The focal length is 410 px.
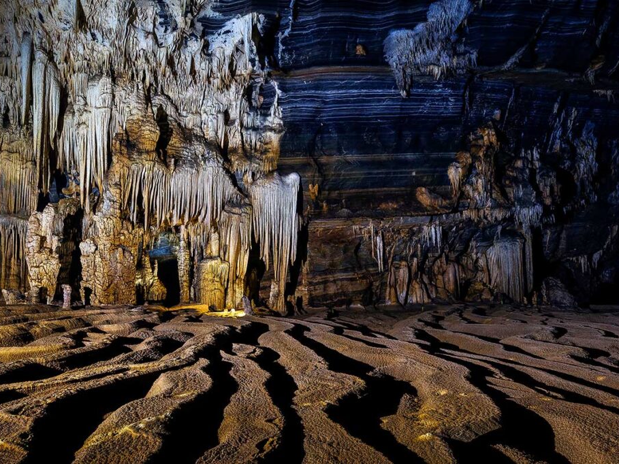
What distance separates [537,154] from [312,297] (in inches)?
295

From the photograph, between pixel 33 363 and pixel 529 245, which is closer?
pixel 33 363

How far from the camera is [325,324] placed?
6725 mm

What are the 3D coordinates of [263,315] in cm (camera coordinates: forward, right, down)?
(866, -97, 177)

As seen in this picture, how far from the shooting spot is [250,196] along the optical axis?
1014 cm

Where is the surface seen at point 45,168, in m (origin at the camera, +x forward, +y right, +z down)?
(9.71, -6.31, -1.52)

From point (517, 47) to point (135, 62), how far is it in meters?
8.30

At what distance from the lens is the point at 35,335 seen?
14.3ft

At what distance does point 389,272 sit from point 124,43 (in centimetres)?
870

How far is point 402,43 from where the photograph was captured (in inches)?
340

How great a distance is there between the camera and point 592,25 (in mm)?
8452

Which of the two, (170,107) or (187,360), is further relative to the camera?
(170,107)

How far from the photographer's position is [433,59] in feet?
29.4

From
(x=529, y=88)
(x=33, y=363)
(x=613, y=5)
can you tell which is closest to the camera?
(x=33, y=363)

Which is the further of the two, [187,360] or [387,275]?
[387,275]

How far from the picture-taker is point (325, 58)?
8.79 meters

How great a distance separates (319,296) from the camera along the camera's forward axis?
37.7 ft

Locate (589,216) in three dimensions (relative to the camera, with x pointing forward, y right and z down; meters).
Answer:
(12.23, 8.33, -0.45)

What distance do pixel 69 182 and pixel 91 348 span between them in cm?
832

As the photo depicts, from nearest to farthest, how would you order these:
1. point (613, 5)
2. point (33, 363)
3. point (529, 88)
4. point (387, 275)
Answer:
point (33, 363), point (613, 5), point (529, 88), point (387, 275)

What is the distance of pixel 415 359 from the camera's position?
11.9 ft

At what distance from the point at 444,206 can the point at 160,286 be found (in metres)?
8.61

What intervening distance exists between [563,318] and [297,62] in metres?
7.39
